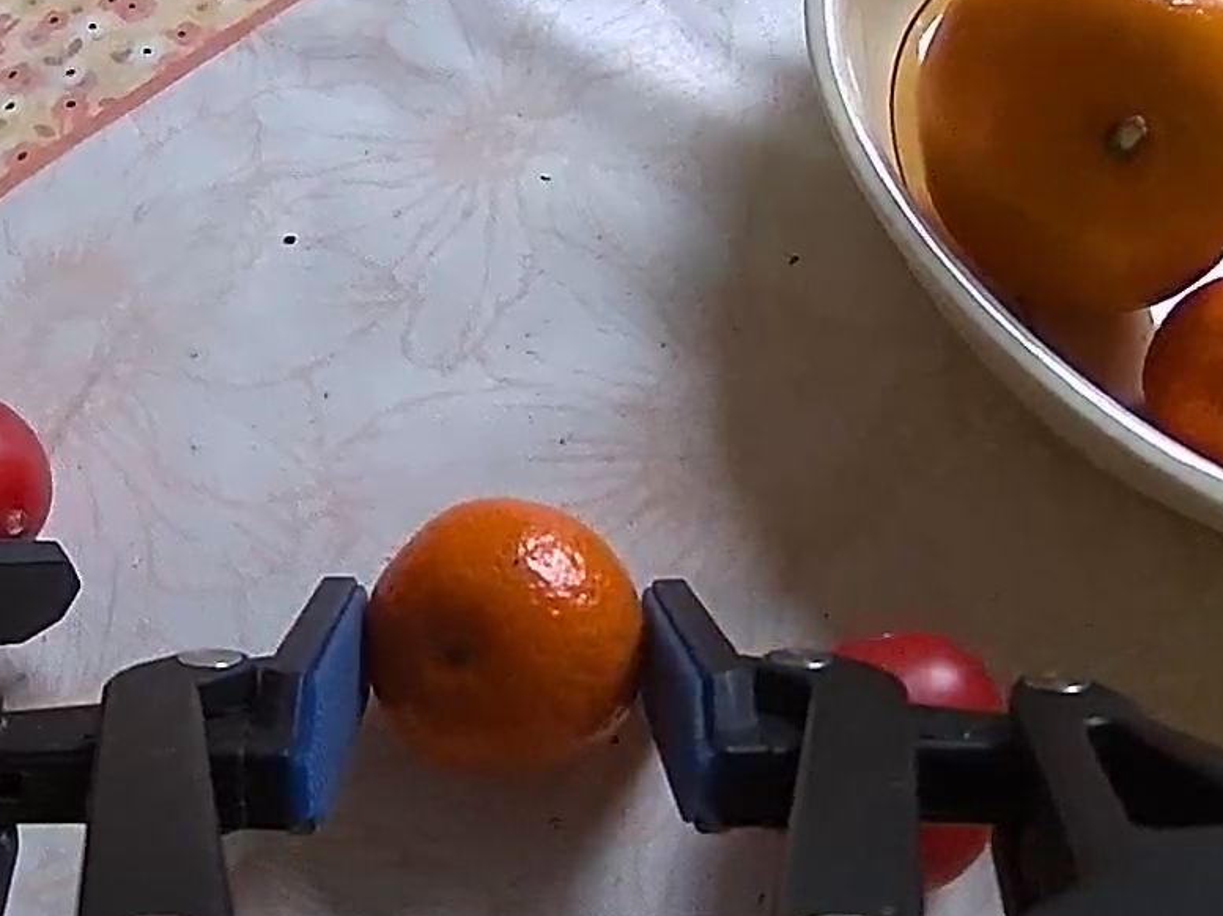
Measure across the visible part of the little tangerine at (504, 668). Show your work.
Physical size ≈ 3.3 cm
Endpoints: (504, 499), (504, 771)
Size in the image = 771 - 499 = 272 px
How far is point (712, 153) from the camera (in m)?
0.23
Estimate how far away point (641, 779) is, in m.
0.16
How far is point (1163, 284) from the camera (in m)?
0.16
